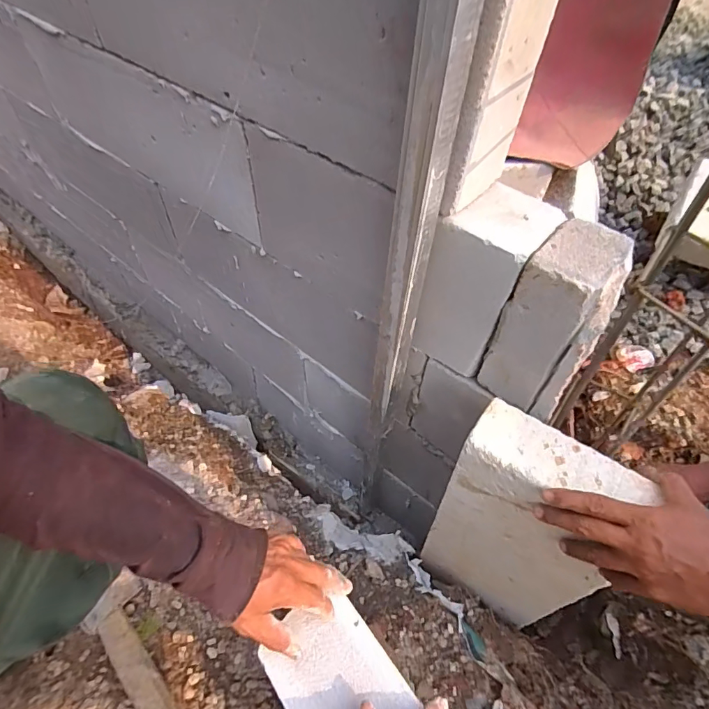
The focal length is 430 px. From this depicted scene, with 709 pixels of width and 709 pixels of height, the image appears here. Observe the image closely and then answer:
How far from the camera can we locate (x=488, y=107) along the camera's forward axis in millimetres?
349

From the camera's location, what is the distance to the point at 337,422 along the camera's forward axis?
91.3 cm

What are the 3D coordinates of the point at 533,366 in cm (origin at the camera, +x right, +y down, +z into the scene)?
(19.1, 1.2, 46.5)

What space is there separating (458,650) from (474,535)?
7.03 inches

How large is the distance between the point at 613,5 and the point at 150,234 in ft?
3.351

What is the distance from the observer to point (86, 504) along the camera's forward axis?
338mm

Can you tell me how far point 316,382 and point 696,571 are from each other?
0.625 meters

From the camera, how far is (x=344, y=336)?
2.311 ft

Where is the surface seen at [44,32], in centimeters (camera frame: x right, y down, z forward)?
(-51.4, -53.3, 72.0)

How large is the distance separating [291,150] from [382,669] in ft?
1.825

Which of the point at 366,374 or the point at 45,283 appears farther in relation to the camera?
the point at 45,283

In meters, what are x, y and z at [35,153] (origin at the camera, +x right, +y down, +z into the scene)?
(-0.842, -0.531, 1.146)

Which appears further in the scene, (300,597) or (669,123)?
(669,123)

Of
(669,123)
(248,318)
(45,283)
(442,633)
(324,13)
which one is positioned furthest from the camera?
(45,283)

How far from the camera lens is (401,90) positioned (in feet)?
1.220

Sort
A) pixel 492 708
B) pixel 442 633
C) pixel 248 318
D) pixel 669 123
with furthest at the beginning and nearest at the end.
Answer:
pixel 669 123 → pixel 248 318 → pixel 442 633 → pixel 492 708

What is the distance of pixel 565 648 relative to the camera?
810 mm

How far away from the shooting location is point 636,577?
392 millimetres

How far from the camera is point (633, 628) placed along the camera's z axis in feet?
2.423

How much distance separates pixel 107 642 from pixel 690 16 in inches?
107.43

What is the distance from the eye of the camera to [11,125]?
1.150 metres

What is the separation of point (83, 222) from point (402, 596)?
4.152ft

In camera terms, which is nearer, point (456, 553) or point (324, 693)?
point (324, 693)
